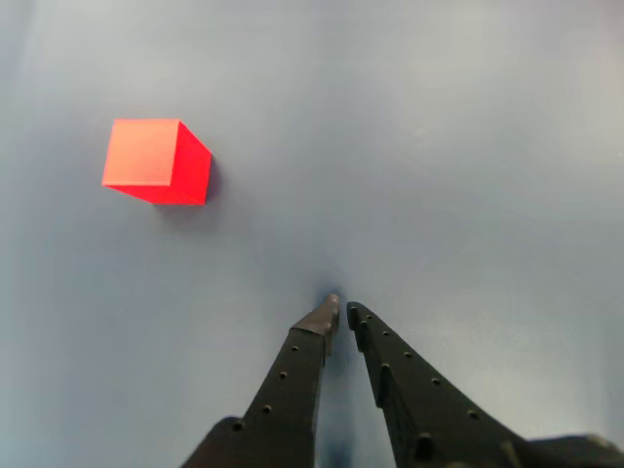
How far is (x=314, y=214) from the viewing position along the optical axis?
14.0cm

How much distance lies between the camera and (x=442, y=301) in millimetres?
129

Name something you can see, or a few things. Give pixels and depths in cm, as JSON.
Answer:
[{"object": "red cube", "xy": [155, 160], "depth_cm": 11.6}]

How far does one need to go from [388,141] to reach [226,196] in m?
0.10

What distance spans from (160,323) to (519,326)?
0.642ft

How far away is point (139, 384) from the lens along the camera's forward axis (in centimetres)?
13.3

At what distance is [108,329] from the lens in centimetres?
13.9

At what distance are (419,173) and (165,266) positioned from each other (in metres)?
0.16

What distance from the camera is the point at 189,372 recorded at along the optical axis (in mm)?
132

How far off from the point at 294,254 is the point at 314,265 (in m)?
0.01

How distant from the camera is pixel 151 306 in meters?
0.14

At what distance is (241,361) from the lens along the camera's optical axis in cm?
13.2

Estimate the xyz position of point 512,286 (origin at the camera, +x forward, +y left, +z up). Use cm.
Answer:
(12.8, -11.1, -2.8)

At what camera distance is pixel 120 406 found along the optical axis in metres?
0.13

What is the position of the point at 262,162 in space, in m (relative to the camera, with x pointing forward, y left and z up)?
(0.147, 0.026, 0.044)
